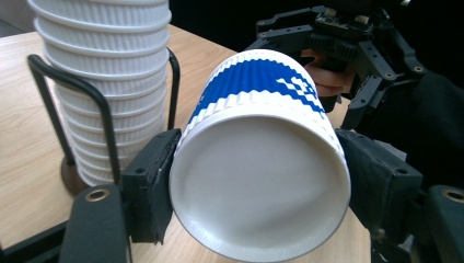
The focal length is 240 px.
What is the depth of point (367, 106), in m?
0.155
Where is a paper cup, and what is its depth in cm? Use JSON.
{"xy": [259, 179], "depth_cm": 7.2}
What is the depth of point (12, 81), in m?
0.309
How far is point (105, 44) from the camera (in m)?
0.132
